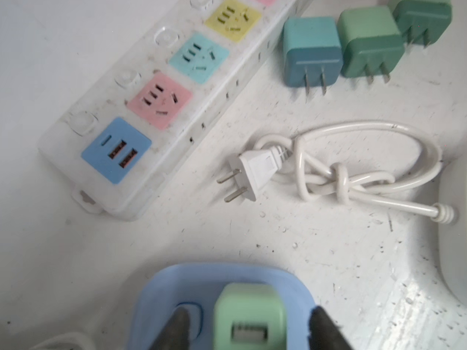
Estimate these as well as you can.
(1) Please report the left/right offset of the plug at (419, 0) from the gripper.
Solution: 14.0cm to the right, roughly.
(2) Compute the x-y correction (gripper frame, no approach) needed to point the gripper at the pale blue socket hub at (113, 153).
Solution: Move the gripper 8.4cm to the left and 2.7cm up.
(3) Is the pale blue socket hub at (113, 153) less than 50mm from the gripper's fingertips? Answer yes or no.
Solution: No
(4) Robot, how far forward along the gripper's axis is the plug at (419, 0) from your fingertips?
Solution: I'd say 17.4cm.
